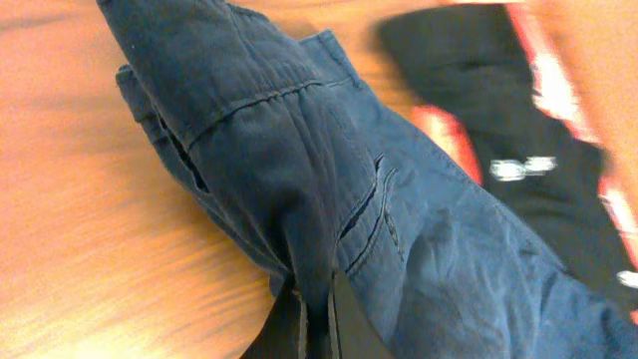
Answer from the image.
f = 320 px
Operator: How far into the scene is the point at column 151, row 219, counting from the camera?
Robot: 0.199 m
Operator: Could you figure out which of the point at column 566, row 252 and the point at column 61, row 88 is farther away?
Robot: the point at column 566, row 252
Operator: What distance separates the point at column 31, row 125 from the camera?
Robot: 0.186 m
